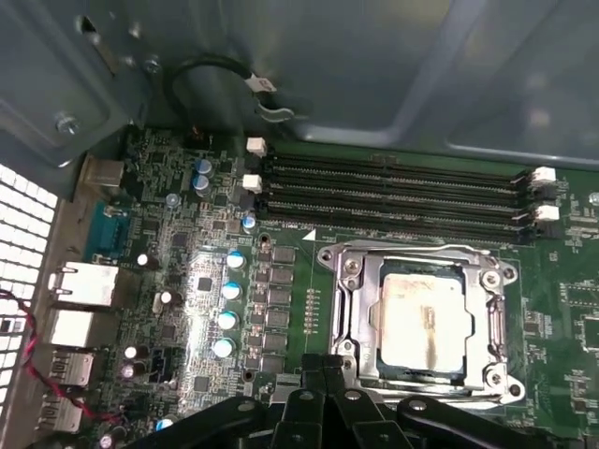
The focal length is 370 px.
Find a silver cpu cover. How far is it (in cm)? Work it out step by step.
Pixel: (421, 331)
Edges: (332, 320), (505, 329)
Apparent size = √((505 - 332)² + (329 - 320)²) = 173 px
Real size ≈ 8.4 cm
Distance from the camera = focal length · real size / apparent size = 370 · 8.4 / 173 = 18.0 cm
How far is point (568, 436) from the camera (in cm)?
17.1
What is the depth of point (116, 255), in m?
0.18
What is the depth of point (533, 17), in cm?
11.7
